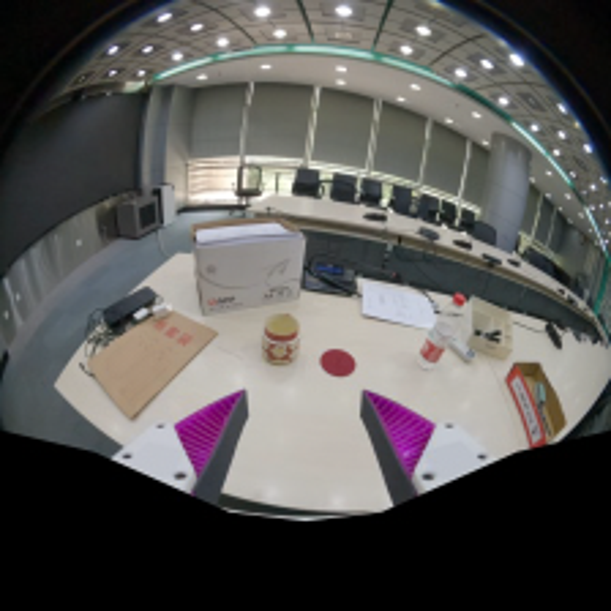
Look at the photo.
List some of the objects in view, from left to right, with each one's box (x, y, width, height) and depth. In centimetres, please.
- black electronic device: [104, 286, 54, 44], 56.5 cm
- white cardboard box: [191, 218, 115, 96], 66.9 cm
- black office chair: [235, 164, 27, 43], 443.0 cm
- black office chair: [292, 169, 33, 30], 440.8 cm
- red round coaster: [319, 349, 36, 27], 58.2 cm
- black office chair: [330, 172, 27, 33], 441.8 cm
- black office chair: [360, 177, 22, 30], 456.6 cm
- white paper sheet: [363, 281, 73, 46], 82.6 cm
- black office chair: [387, 185, 30, 33], 452.6 cm
- clear plastic bottle: [417, 292, 49, 79], 50.3 cm
- black electronic device: [417, 226, 22, 14], 188.2 cm
- black office chair: [417, 194, 22, 30], 468.0 cm
- black office chair: [439, 202, 19, 27], 493.8 cm
- black office chair: [458, 210, 17, 25], 496.1 cm
- black office chair: [472, 221, 24, 24], 284.6 cm

